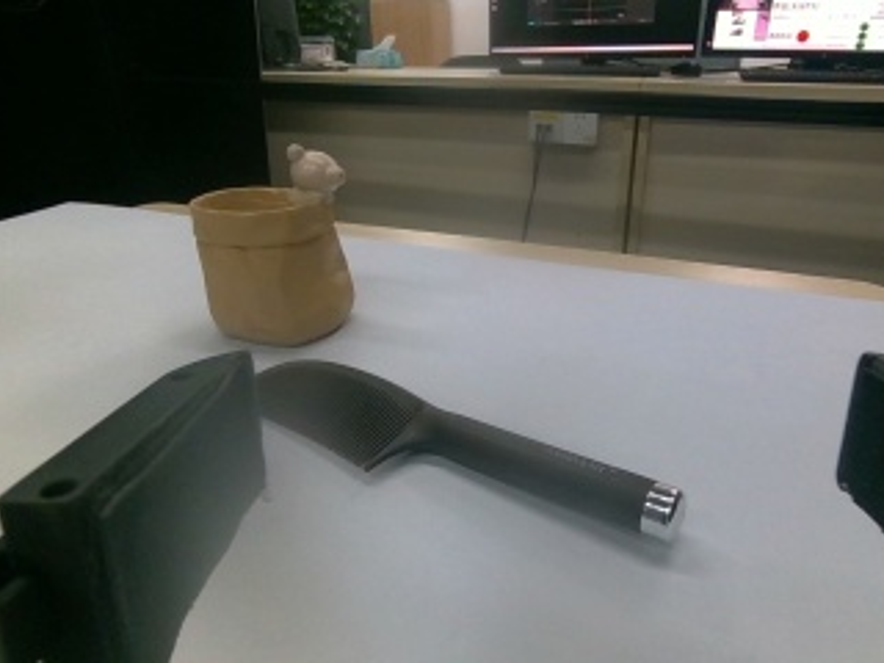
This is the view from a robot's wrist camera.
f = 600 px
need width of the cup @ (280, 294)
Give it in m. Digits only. 0.076
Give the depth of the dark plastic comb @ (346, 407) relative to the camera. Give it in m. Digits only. 0.275
